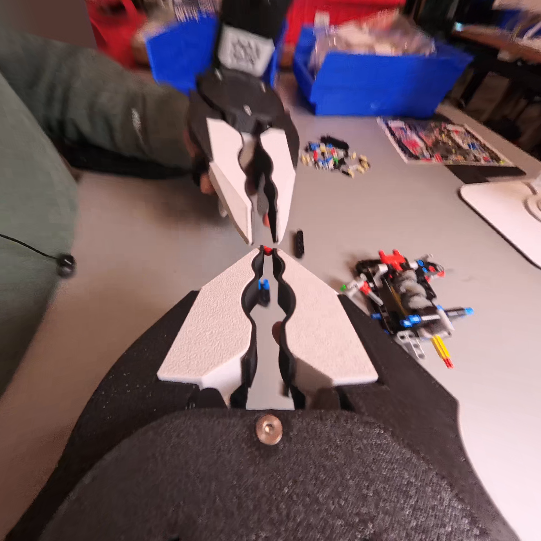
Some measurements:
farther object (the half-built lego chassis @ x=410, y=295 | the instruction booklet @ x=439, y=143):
the instruction booklet
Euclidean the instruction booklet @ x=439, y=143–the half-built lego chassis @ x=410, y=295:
40.5 cm
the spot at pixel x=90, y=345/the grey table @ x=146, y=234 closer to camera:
the spot at pixel x=90, y=345
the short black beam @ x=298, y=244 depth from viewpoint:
25.0 cm
